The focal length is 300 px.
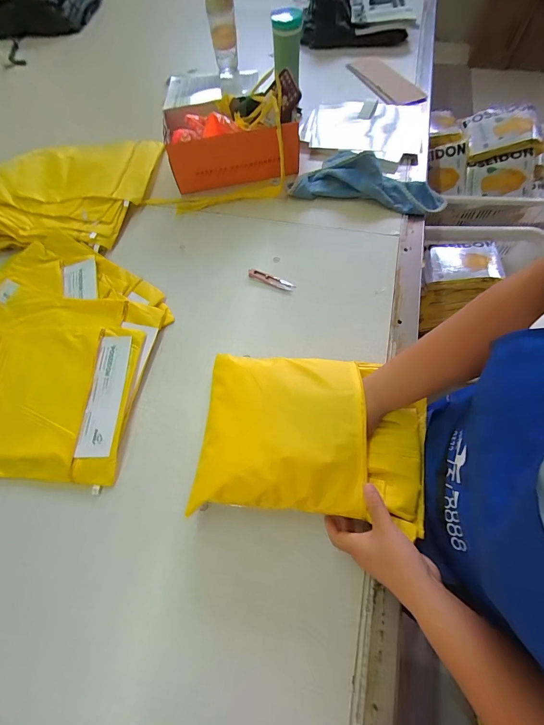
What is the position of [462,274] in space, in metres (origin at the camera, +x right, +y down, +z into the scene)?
(0.779, -0.360, 1.242)

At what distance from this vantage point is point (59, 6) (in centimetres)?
115.0

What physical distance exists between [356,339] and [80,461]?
50.7 cm

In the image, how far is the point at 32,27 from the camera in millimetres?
1192

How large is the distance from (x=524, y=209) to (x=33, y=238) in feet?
6.69

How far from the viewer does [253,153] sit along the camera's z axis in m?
0.71

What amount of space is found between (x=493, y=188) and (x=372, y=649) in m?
1.88

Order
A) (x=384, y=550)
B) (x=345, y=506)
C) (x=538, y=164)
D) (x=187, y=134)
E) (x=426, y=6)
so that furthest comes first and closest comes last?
(x=538, y=164) → (x=426, y=6) → (x=187, y=134) → (x=345, y=506) → (x=384, y=550)

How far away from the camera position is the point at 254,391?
45.1 centimetres

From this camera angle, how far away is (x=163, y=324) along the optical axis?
1.899 ft

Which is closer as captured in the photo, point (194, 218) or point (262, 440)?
point (262, 440)

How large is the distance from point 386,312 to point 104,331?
20.91 inches

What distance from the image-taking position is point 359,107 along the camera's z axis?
0.96 metres

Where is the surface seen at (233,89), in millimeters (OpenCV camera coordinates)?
(-128, -914, 1014)

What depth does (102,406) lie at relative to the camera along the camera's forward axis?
506 millimetres

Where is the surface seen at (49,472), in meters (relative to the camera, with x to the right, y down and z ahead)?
(-0.348, 0.171, 0.473)

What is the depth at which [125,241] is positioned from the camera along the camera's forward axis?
26.90 inches

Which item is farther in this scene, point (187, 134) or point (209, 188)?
point (209, 188)

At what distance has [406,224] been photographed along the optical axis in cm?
68.7

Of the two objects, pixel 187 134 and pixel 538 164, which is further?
pixel 538 164

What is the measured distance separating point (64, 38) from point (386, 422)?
74.87 inches

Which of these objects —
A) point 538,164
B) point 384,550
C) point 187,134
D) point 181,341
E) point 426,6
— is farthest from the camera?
point 538,164

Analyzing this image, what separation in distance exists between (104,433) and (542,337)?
548 millimetres
